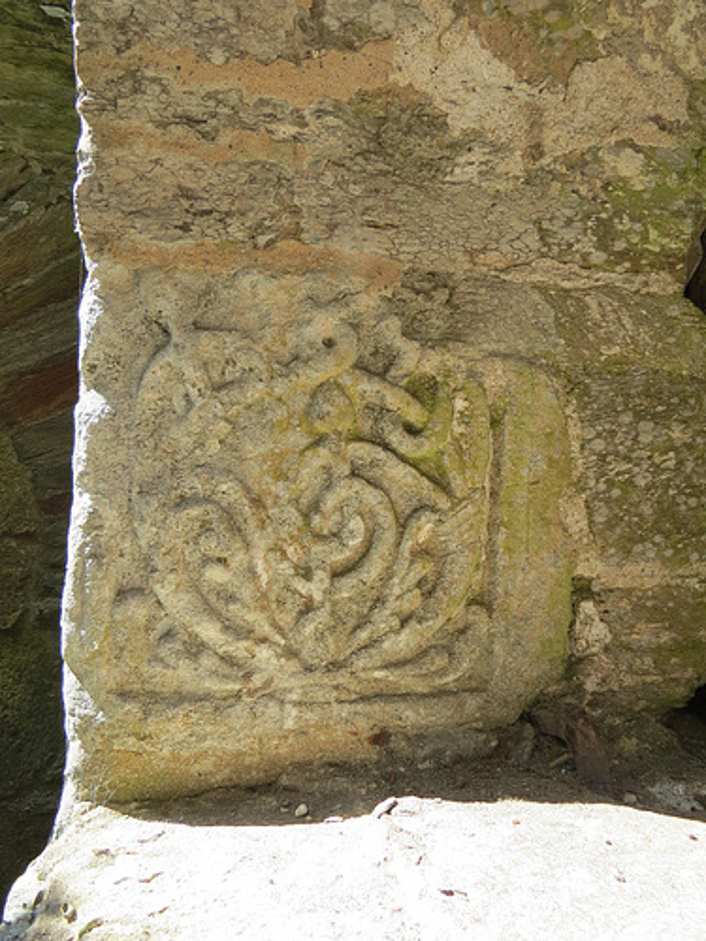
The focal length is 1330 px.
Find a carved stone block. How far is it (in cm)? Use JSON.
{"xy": [304, 535], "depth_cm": 101.5}
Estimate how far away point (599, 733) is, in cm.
109.2
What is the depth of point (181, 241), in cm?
100.7
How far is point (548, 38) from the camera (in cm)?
105.9
